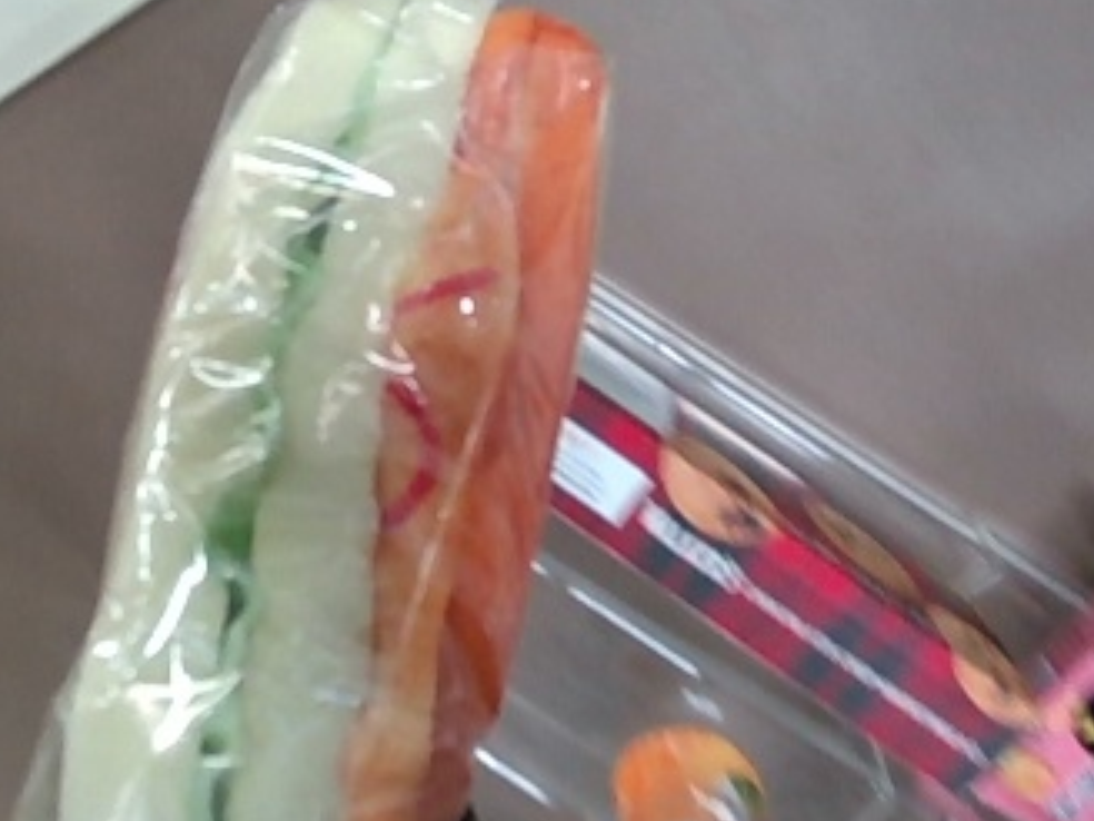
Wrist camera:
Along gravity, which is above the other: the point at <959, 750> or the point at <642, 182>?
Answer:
The point at <959, 750>.
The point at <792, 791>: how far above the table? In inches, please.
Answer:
1 inch.
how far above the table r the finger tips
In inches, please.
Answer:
15 inches.
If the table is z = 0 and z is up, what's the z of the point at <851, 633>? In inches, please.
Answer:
4 inches.
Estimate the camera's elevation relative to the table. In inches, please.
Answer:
20 inches.
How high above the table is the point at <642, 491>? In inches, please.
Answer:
4 inches.
